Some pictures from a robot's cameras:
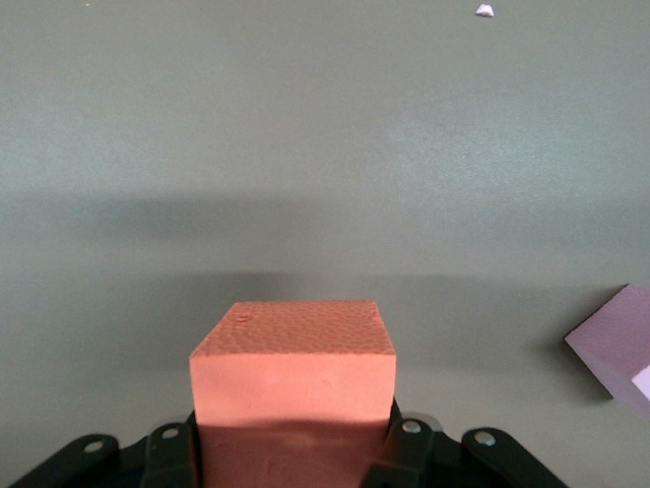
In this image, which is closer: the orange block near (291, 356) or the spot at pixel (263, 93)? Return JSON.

{"estimate": "orange block near (291, 356)"}

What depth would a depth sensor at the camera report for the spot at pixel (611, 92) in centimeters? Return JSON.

{"estimate_cm": 24.8}

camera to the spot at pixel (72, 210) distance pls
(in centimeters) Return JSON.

{"estimate_cm": 26.3}

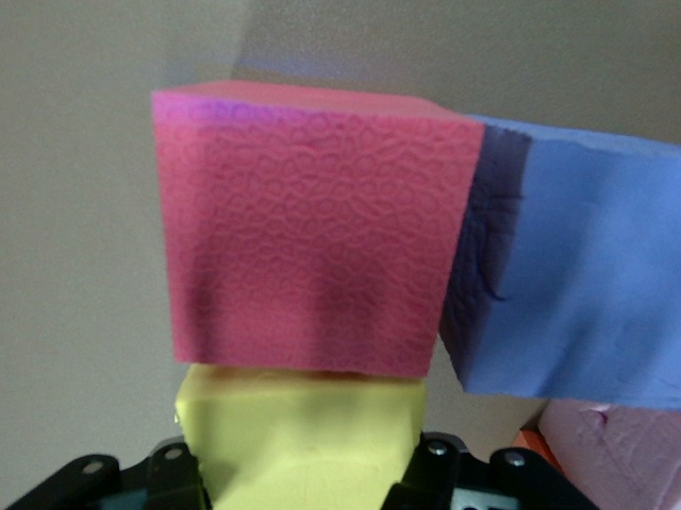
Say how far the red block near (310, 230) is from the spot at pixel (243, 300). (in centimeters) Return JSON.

{"estimate_cm": 2.1}

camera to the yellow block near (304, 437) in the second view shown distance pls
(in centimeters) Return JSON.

{"estimate_cm": 10.3}

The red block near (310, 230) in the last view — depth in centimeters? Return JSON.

{"estimate_cm": 7.5}

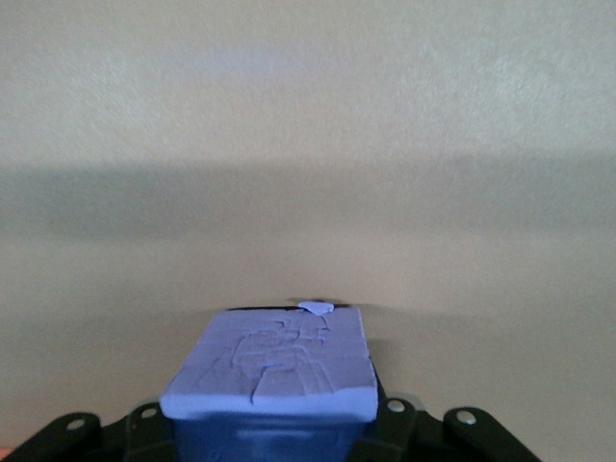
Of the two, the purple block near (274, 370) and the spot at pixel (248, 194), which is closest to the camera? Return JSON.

{"estimate": "purple block near (274, 370)"}

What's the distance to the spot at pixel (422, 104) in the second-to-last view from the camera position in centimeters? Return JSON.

{"estimate_cm": 10.5}

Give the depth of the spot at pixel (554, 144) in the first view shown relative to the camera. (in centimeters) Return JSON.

{"estimate_cm": 25.3}

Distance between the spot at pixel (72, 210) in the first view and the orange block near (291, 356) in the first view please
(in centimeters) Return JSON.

{"estimate_cm": 23.1}

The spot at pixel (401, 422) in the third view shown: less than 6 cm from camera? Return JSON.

{"estimate": false}

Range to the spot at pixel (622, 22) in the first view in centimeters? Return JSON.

{"estimate_cm": 24.2}

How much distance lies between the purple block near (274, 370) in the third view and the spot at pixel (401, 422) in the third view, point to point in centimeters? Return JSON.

{"estimate_cm": 3.9}

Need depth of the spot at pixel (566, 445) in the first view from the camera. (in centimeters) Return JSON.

{"estimate_cm": 28.6}

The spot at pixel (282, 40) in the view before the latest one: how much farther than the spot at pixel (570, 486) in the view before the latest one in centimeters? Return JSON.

{"estimate_cm": 2.5}

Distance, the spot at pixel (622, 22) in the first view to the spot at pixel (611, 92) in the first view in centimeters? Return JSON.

{"estimate_cm": 4.1}

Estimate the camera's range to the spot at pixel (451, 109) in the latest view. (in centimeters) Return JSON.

{"estimate_cm": 14.3}

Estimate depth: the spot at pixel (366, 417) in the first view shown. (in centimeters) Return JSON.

{"estimate_cm": 11.1}

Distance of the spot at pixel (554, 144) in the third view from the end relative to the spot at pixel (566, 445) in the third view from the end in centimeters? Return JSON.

{"estimate_cm": 21.7}

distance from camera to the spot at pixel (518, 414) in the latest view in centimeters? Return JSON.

{"estimate_cm": 17.4}

